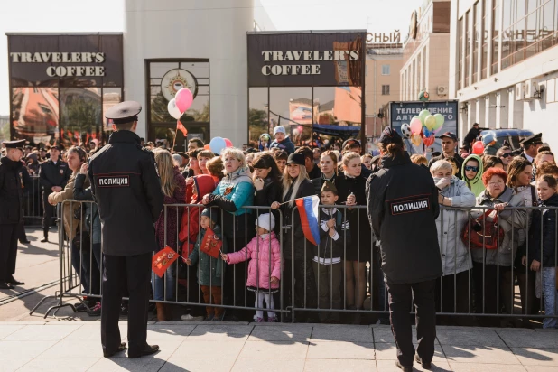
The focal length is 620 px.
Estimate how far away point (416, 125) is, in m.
13.70
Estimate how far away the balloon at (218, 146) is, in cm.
1048.0
